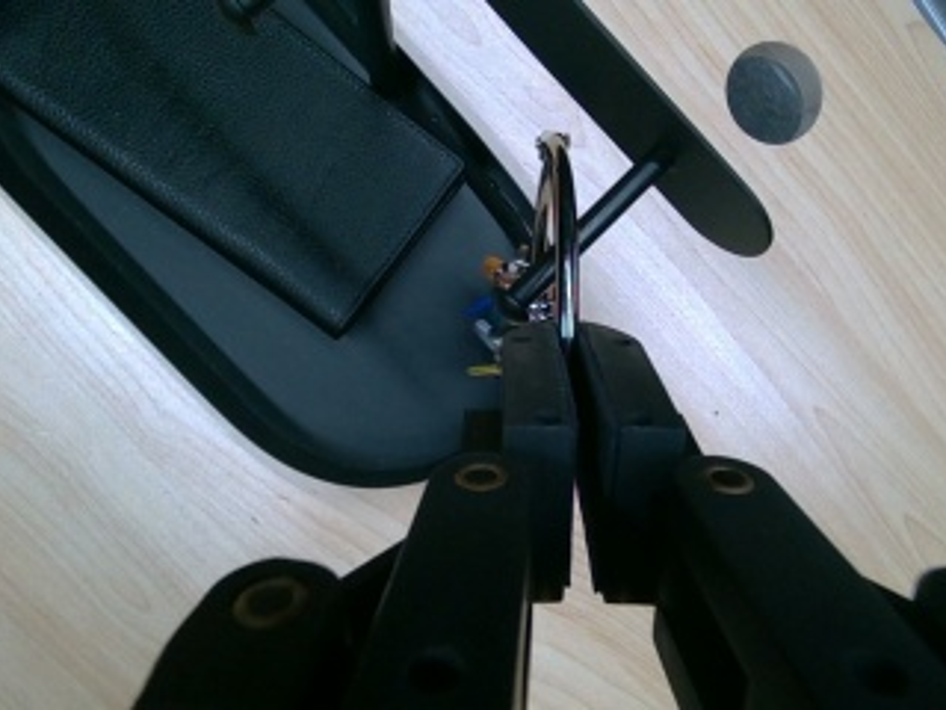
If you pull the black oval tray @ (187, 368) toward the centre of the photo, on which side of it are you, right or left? right
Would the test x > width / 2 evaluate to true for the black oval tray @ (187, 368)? no
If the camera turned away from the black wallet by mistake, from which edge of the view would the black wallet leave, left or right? left
